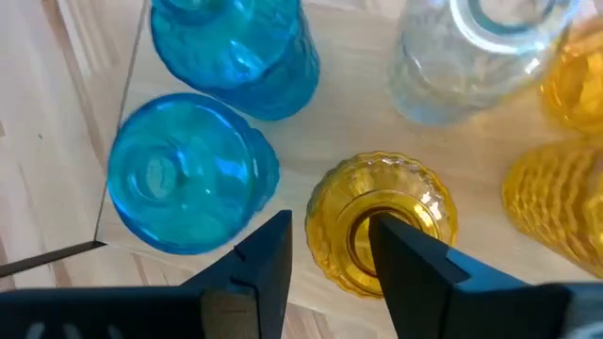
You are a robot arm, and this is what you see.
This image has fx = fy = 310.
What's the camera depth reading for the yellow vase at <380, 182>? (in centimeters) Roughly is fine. ~11 centimeters
